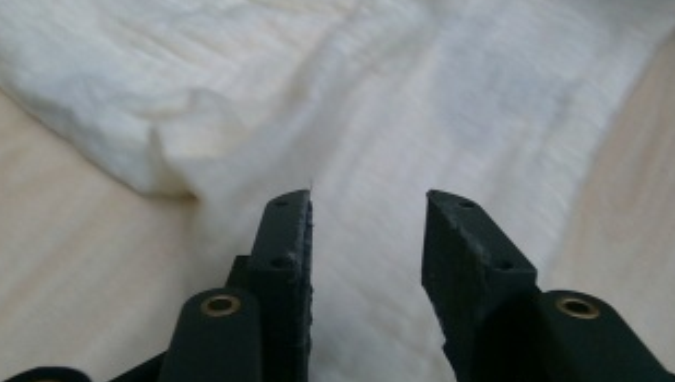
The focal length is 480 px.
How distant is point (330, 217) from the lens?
16.7 centimetres

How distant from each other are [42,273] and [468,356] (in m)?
0.132

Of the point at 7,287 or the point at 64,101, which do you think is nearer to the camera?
the point at 7,287

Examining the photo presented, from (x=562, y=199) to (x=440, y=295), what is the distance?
0.367ft

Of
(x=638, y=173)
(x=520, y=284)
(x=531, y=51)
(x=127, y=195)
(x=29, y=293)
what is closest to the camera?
(x=520, y=284)

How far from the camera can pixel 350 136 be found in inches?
7.30

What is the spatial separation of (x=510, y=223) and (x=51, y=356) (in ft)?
0.512

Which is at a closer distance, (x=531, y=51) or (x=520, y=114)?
(x=520, y=114)

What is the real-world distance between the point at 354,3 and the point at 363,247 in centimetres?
12.4

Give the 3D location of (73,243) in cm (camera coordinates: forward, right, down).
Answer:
(15.1, -8.6, 1.7)

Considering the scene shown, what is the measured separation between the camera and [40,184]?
0.526 ft

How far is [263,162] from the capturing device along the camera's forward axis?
17.5cm

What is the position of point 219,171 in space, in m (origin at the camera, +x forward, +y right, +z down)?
(0.171, -0.043, -0.007)

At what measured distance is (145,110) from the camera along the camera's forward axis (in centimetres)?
18.0

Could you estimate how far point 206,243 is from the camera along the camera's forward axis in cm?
15.7

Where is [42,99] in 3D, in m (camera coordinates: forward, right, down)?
(0.177, -0.112, -0.035)

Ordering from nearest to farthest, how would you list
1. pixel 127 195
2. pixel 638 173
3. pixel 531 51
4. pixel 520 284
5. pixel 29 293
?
1. pixel 520 284
2. pixel 29 293
3. pixel 127 195
4. pixel 638 173
5. pixel 531 51

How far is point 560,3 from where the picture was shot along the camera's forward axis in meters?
0.243

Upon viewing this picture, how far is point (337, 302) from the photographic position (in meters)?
0.152

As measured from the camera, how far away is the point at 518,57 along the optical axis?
219 millimetres

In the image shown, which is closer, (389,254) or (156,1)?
(389,254)

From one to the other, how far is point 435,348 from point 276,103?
109 mm
